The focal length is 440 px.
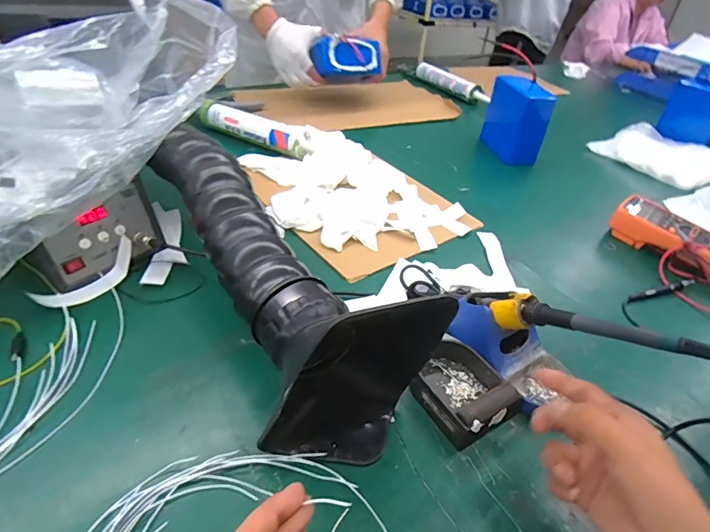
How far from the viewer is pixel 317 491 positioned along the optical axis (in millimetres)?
356

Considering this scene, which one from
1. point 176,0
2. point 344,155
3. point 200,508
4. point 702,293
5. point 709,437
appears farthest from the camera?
point 344,155

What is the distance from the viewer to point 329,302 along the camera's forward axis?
37.2cm

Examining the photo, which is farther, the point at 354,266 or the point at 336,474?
the point at 354,266

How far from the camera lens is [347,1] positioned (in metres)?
1.06

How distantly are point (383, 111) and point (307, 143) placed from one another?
0.35m

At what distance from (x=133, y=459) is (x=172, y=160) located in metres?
0.32

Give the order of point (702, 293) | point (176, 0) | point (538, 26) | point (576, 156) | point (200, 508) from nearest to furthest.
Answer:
point (200, 508)
point (176, 0)
point (702, 293)
point (576, 156)
point (538, 26)

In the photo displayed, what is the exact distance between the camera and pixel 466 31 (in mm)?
2439

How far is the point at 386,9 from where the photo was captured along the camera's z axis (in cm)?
99.9

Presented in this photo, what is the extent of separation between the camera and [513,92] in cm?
82.1

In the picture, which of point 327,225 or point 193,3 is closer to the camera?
point 193,3

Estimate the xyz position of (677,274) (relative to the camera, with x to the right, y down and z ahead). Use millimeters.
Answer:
(488, 13, 618)

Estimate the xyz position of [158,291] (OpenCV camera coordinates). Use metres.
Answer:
(-0.224, 0.029, 0.525)

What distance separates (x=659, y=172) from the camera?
860 mm

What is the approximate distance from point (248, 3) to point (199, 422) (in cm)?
83.9

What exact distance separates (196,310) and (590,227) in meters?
0.62

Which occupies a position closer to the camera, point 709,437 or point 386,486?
point 386,486

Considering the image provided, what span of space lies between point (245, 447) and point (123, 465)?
9.4 cm

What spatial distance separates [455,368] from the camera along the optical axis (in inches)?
18.02

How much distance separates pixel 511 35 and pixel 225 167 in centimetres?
213.8

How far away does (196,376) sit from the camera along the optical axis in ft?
1.46

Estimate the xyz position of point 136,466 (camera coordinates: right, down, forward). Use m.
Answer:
(-0.175, 0.162, 0.370)
